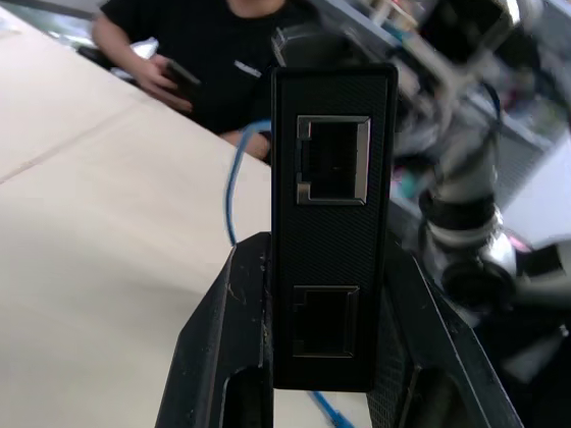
depth of the black shirt near (x=221, y=30)
I need it in centimeters.
Answer: Its depth is about 88.3 centimetres.
box visible?
Answer: yes
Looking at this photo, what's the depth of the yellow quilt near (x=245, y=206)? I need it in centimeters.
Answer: The camera can't see the yellow quilt from here.
